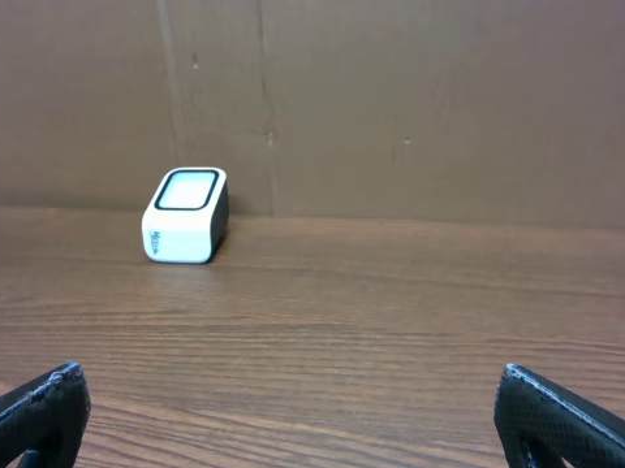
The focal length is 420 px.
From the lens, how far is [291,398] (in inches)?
12.93

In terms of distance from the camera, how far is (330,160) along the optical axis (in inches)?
24.18

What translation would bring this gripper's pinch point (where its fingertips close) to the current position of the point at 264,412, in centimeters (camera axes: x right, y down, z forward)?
(-3.1, 10.1, 22.2)

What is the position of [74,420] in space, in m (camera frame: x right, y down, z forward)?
(-0.051, 0.040, 0.088)

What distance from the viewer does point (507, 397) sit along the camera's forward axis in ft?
0.303

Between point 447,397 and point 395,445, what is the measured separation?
6.3cm

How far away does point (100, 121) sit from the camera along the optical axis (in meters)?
0.647

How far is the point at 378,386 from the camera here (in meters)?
0.339

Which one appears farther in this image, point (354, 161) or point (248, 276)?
point (354, 161)

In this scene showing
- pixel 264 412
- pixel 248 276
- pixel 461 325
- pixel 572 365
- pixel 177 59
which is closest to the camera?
pixel 264 412

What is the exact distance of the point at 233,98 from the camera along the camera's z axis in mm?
598

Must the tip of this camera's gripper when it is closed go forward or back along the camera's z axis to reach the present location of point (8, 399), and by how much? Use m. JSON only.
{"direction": "back", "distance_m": 0.024}

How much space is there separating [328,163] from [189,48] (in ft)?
0.830

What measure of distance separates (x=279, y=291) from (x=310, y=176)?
224 millimetres

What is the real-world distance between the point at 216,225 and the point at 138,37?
29.9 centimetres

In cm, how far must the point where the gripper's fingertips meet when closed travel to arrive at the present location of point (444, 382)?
28.3

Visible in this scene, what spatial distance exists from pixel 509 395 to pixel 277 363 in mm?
293

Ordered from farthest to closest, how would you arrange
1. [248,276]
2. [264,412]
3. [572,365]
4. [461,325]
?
1. [248,276]
2. [461,325]
3. [572,365]
4. [264,412]

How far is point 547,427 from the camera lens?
0.258 feet

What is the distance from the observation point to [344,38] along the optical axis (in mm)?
544

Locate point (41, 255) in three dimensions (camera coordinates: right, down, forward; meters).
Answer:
(-0.371, 0.029, 0.555)

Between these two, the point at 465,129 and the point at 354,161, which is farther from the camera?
the point at 354,161

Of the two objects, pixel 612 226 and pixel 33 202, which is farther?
pixel 33 202

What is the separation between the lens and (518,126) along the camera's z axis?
1.824 ft

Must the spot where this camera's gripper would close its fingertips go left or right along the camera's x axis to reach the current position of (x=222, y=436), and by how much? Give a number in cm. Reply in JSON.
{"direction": "left", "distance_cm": 5.9}

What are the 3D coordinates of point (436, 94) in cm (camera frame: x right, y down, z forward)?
(16.0, -18.1, 55.5)

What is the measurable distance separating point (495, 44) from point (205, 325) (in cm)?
47.2
